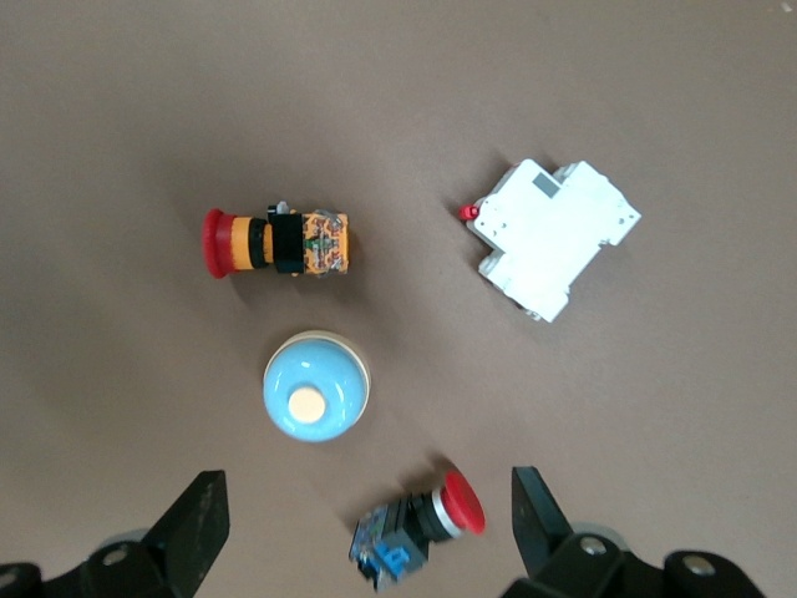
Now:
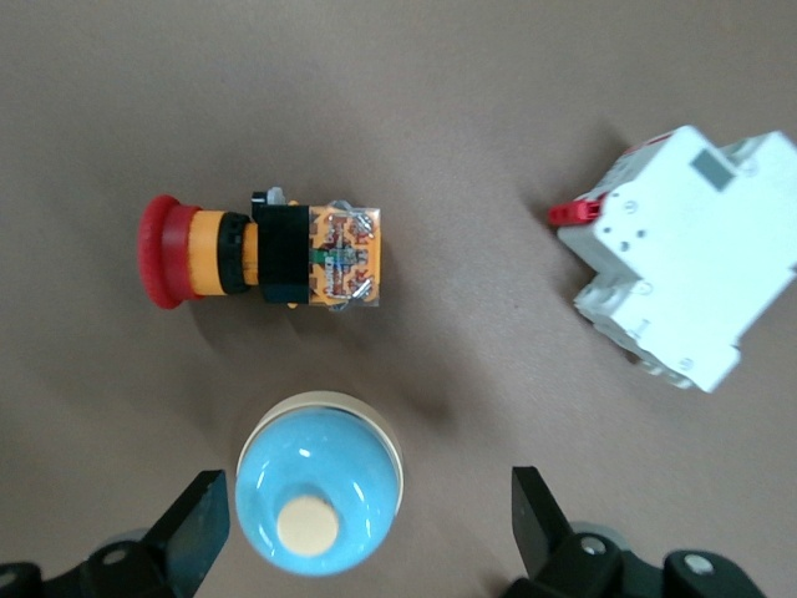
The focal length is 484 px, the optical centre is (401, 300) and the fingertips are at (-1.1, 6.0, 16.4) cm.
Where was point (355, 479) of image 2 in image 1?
[336, 380]
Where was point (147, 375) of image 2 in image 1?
[204, 321]
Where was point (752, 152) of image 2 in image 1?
[571, 173]
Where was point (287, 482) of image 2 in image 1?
[294, 381]
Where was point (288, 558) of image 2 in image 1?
[295, 426]
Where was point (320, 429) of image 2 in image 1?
[315, 351]
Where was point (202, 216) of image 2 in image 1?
[238, 221]
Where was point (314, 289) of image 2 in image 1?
[307, 264]
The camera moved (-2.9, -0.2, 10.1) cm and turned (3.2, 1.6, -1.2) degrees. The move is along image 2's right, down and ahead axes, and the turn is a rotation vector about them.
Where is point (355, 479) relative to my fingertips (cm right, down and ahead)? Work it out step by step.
Same point in image 1: (336, 380)
Lens distortion: small
With the camera's turn undone = (336, 380) rotated by (-3.2, -1.6, 1.2) degrees = (319, 407)
Parallax in y = 407 - 479 = -72 px
Pixels from centre = 407 - 300 = 107 px
Depth = (focal length * move down - pixels from centre * move ahead) / parallax = (484 * (-0.2) - 107 * 10.1) / (-72) = (-96.8 - 1080.7) / (-72) = -1177.5 / (-72) = 16.4 cm
Right of the camera = (x - centre x) * depth / focal length = (355 - 401) * 16.4 / 484 = -1.6 cm
Down from the camera = (y - centre y) * depth / focal length = (479 - 300) * 16.4 / 484 = 6.1 cm
From the fingertips = (right, down, depth) - fingertips = (-1.6, 6.1, 16.4) - (-1.1, 6.0, 16.4) = (-0.5, 0.1, 0.0) cm
Between the fingers? yes
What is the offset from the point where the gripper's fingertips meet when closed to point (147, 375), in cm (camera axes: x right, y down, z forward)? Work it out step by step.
Same point in image 1: (204, 321)
Lens distortion: small
With the camera's turn undone = (204, 321) rotated by (-3.2, -1.6, 1.2) degrees = (187, 344)
Parallax in x = 187 - 147 = 40 px
Pixels from centre = 187 - 401 = -214 px
Depth = (focal length * move right - pixels from centre * move ahead) / parallax = (484 * (-2.9) - (-214) * 10.1) / 40 = (-1403.6 - (-2161.4)) / 40 = 757.8 / 40 = 18.9 cm
Right of the camera = (x - centre x) * depth / focal length = (147 - 401) * 18.9 / 484 = -9.9 cm
Down from the camera = (y - centre y) * depth / focal length = (375 - 300) * 18.9 / 484 = 2.9 cm
From the fingertips = (right, down, depth) - fingertips = (-9.9, 2.9, 18.9) - (-1.1, 6.0, 16.4) = (-8.8, -3.1, 2.5) cm
Between the fingers? no
